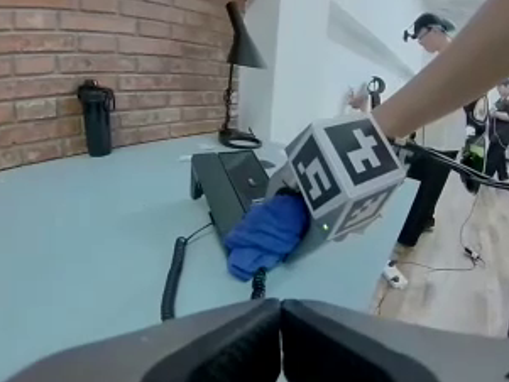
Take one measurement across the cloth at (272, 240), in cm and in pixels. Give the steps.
Physical size: about 7.1 cm
Edge pixels: (244, 213), (289, 257)
Size in the image = sqrt((289 - 244)^2 + (257 - 213)^2) = 63 px
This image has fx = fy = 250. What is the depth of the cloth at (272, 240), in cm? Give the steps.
Distance = focal length * physical size / size in the image = 250 * 7.1 / 63 = 28.2 cm
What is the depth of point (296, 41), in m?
1.057
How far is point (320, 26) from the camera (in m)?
1.166
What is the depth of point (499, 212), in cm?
237.4
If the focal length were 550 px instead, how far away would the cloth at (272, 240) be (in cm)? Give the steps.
Distance = focal length * physical size / size in the image = 550 * 7.1 / 63 = 62.0 cm
